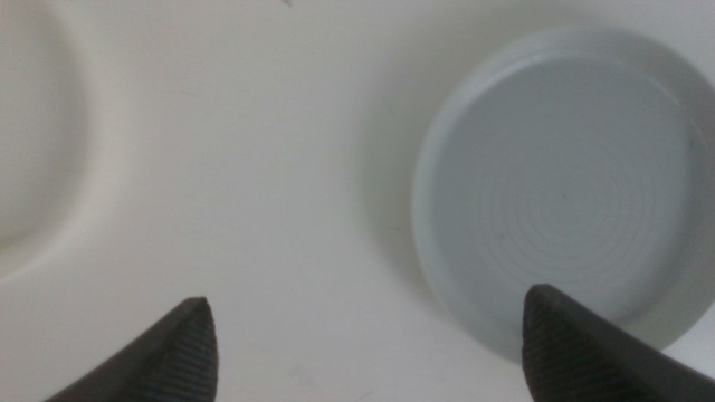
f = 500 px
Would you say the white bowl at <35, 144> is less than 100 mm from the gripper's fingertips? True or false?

false

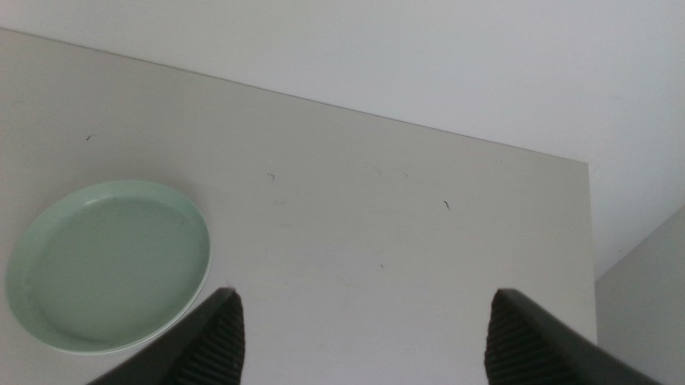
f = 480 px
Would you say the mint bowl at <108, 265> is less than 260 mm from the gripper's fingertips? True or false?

false

